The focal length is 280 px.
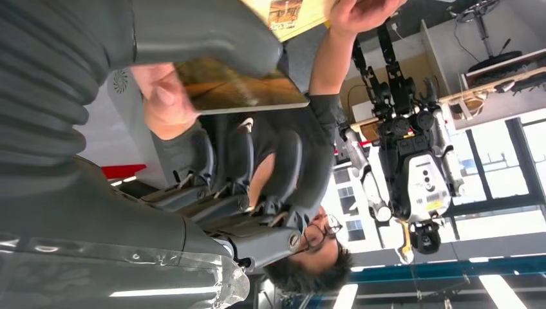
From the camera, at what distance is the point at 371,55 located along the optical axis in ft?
8.136

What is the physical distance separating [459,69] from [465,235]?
235.5cm

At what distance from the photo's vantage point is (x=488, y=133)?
3.356 metres

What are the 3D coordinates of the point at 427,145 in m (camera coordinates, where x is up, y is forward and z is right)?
(0.077, 1.721, 0.972)

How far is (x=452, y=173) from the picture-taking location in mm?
1772

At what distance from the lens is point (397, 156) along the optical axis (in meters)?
1.714

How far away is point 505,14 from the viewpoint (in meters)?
2.257

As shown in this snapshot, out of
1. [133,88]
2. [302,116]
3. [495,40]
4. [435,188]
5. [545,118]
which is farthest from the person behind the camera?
[545,118]

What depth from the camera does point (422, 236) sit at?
1766 millimetres

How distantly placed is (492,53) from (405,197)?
1.595 m

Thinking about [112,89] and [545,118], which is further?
[545,118]

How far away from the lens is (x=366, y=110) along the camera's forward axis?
2227 mm

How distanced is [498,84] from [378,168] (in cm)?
115.6

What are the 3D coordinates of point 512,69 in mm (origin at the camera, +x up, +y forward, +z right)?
(640, 1974, 1731)

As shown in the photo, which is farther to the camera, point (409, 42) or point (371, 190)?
point (409, 42)

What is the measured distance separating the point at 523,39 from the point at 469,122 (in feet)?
2.419

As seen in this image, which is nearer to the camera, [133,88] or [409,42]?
[133,88]

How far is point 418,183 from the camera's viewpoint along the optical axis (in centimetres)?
164.9

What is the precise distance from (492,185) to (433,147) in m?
2.395

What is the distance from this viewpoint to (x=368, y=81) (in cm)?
182.4

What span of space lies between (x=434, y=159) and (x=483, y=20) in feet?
4.943

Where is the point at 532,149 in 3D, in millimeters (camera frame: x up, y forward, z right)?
(106, 3217, 3054)

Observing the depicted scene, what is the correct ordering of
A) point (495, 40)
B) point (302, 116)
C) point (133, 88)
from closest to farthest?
point (302, 116), point (133, 88), point (495, 40)
